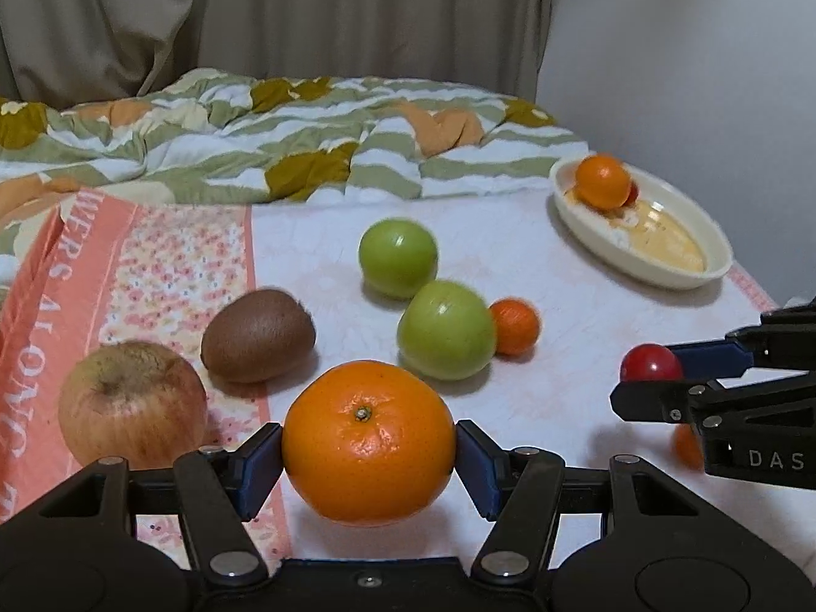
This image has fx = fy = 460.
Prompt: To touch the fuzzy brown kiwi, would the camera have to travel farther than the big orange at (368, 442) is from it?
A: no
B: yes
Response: B

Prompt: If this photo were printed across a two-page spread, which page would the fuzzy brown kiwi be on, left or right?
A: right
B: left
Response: B

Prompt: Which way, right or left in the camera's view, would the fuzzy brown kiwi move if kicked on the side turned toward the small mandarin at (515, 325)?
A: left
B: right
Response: A

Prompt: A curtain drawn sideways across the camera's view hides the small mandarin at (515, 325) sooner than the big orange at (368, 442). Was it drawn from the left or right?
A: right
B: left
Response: A

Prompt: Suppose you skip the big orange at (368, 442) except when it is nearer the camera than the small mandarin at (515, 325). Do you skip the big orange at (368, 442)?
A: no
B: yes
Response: A

